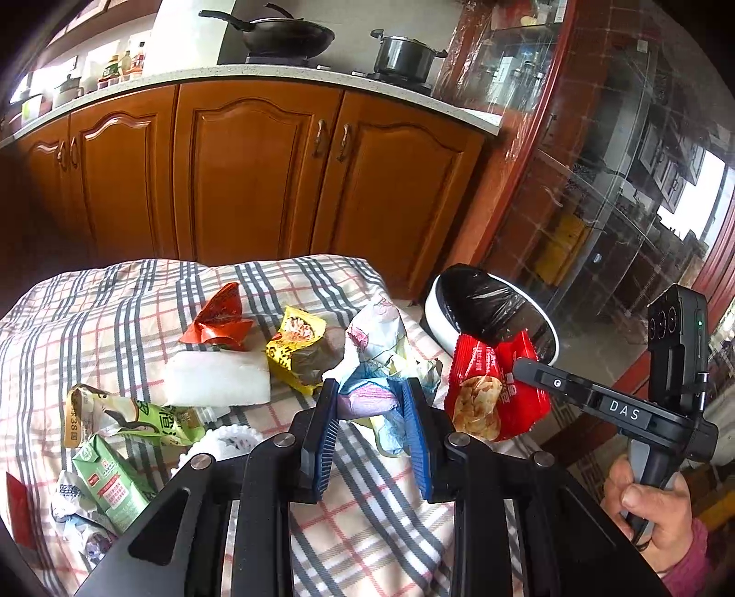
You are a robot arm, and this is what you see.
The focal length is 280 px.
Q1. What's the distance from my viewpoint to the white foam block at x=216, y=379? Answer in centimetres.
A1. 17.5 cm

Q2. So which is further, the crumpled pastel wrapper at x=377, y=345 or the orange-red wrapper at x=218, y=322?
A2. the orange-red wrapper

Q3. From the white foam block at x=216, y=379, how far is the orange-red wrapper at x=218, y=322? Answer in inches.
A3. 2.5 in

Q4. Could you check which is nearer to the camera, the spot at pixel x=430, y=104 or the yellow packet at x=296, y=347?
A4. the yellow packet at x=296, y=347

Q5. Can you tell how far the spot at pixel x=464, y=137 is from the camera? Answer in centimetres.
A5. 71.2 cm

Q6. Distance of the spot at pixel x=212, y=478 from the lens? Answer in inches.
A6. 2.4 in

